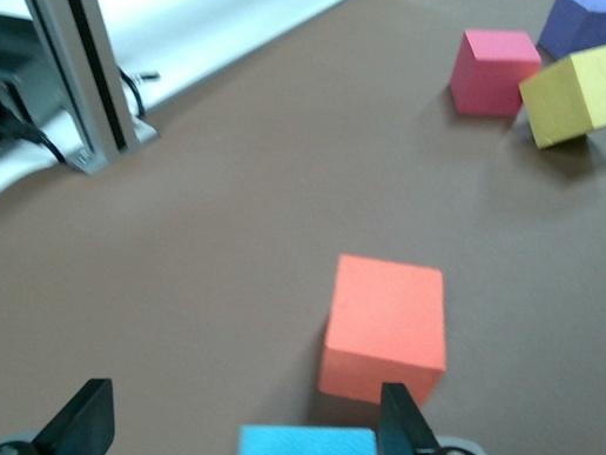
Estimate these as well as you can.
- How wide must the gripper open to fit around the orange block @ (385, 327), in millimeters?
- Best guess: 61mm.
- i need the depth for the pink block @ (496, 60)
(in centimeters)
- It's 42.2cm away.
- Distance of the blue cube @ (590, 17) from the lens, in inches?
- About 19.0in.
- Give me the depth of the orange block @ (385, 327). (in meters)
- Approximately 0.240m.
